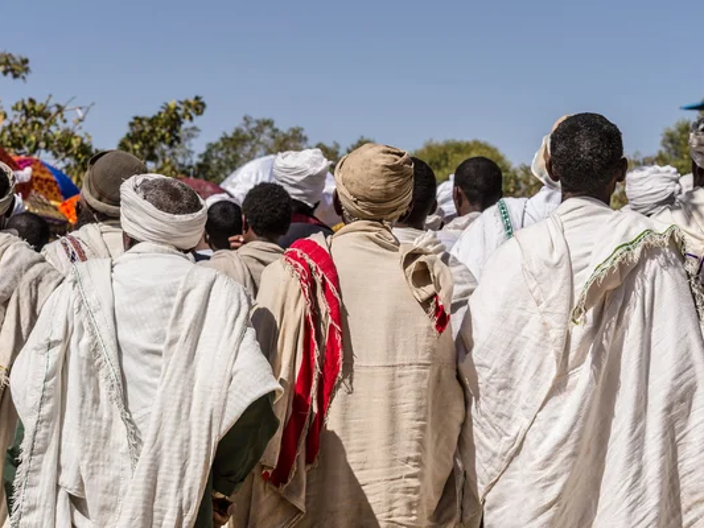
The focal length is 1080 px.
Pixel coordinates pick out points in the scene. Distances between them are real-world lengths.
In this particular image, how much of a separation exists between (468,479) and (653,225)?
4.08 ft

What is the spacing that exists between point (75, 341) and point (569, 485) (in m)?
1.86

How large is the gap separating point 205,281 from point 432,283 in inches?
37.2

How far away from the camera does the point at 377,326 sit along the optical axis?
4.17 m

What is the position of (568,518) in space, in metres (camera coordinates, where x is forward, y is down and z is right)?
(4.02, 0.95, 0.81)

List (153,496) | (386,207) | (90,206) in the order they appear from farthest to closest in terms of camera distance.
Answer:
(90,206) > (386,207) > (153,496)

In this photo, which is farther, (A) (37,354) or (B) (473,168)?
(B) (473,168)

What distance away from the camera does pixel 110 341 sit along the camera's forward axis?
371 cm

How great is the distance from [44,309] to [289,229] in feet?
8.96

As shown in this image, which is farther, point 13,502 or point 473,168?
point 473,168

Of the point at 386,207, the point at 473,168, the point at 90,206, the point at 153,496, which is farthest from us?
the point at 473,168

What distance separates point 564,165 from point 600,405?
93 cm

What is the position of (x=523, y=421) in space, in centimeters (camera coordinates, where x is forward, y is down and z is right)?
(408, 60, 65)

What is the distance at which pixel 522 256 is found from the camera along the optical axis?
13.5 feet

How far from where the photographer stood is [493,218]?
20.1 feet

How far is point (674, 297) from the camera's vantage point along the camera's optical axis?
4.04 metres

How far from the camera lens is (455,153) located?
143 ft

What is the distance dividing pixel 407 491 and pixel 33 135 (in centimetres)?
1504

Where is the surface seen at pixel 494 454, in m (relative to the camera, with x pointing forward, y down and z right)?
(4.18, 0.74, 0.55)

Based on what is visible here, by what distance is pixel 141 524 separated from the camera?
3.61 metres

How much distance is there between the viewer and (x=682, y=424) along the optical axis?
402 centimetres

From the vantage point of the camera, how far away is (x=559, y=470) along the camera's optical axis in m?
3.98
